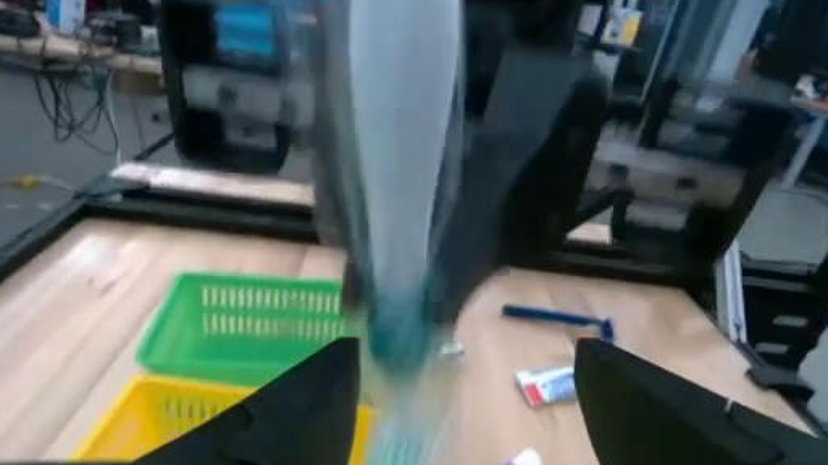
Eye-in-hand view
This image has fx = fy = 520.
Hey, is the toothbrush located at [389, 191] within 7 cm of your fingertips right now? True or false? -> true
